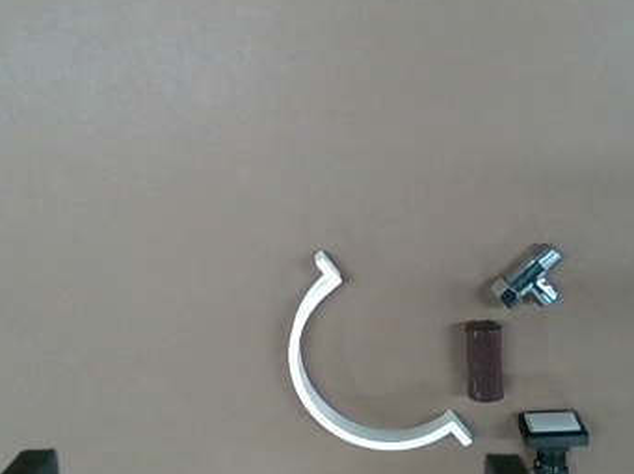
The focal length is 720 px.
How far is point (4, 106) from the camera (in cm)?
59.6
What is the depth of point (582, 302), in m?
0.590
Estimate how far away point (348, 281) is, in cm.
60.1
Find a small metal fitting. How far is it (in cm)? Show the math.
Position in the image: (527, 283)
Opposite edges: (508, 306), (561, 259)
Size in pixels = √((561 − 508)² + (306 − 259)²) = 71 px
Physical size ≈ 5.6 cm
Depth = focal length × physical size ÷ size in pixels = 720 × 5.6 ÷ 71 = 56.8 cm
